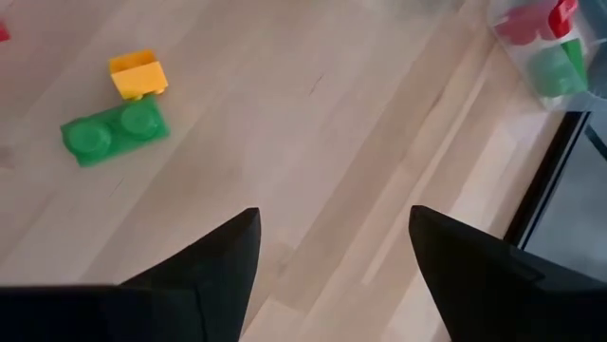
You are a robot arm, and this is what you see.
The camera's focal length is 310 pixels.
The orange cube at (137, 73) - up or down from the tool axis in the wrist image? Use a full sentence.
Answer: For pointing at the orange cube at (137, 73), the required shift in the wrist image is up.
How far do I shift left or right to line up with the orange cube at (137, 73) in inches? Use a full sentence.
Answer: The lateral shift required before the jaws line up with the orange cube at (137, 73) is 4.8 inches left.
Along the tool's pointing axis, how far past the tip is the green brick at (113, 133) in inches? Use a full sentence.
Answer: The approach-axis offset between the TCP and the green brick at (113, 133) is 4.3 inches.
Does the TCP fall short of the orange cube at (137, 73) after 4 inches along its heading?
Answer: yes
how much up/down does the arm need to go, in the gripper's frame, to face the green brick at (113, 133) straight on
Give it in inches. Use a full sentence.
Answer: To line the gripper up with the green brick at (113, 133) in its own frame, it must move 0.2 inches up.
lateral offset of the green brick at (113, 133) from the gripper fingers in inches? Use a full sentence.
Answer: The left/right gap between the gripper fingers and the green brick at (113, 133) measures 5.4 inches left.
